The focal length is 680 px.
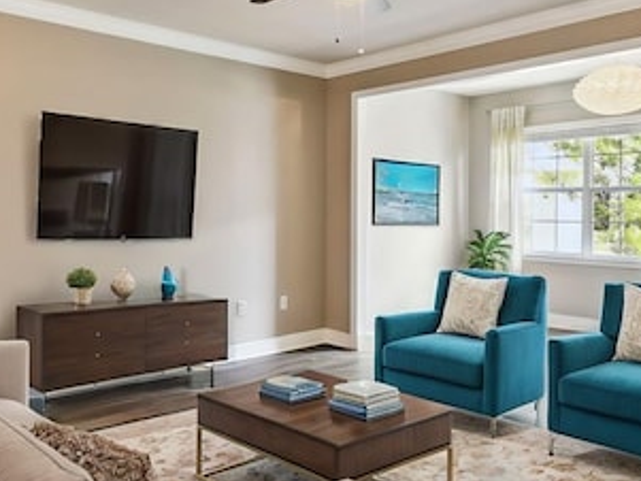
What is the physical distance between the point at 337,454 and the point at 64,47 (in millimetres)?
3596

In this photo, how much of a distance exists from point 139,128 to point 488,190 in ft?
15.3

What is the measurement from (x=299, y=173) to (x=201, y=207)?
1.20 metres

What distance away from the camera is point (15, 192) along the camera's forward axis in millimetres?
4489

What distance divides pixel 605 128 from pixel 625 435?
15.3 feet

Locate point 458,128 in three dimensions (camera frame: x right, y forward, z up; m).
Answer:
(1.64, 8.26, 1.36)

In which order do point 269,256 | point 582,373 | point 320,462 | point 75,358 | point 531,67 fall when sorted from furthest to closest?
point 269,256
point 531,67
point 75,358
point 582,373
point 320,462

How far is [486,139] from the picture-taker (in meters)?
8.29

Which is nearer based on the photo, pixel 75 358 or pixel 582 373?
pixel 582 373

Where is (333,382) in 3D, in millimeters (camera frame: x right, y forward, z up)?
(53, 3504, -716)

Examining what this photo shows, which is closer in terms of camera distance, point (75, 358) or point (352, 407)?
point (352, 407)

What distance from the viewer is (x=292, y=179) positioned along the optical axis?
6.39m

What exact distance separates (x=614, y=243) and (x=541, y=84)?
6.28ft

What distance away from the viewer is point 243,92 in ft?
19.4

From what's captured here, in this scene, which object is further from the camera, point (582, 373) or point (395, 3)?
point (395, 3)

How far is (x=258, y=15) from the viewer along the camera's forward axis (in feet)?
16.2

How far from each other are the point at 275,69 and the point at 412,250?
8.58 feet

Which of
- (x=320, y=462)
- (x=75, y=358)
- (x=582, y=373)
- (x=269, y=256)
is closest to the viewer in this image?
(x=320, y=462)

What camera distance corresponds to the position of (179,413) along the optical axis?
4.34 m

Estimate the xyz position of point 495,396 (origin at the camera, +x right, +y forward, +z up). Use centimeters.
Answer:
(98, 399, -88)

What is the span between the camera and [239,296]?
5977 millimetres

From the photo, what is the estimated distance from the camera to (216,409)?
313cm

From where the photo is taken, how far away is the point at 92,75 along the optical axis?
4861 millimetres
